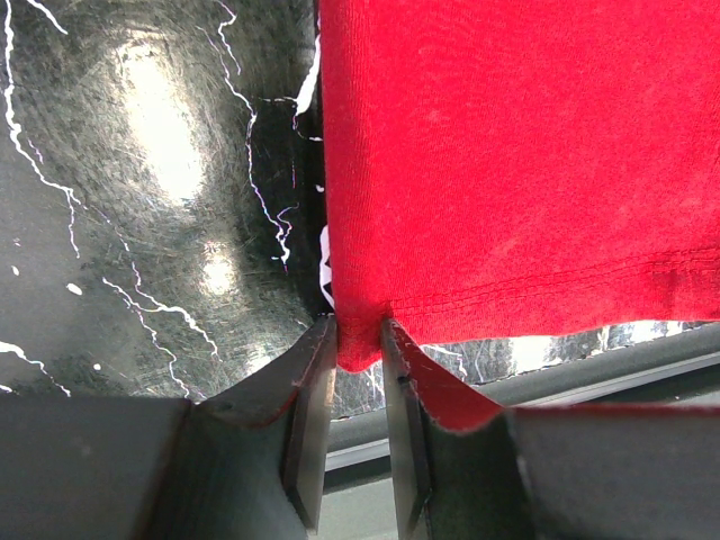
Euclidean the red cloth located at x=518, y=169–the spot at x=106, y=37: 11.2 cm
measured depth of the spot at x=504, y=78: 11.6 cm
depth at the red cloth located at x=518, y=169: 13.0 cm
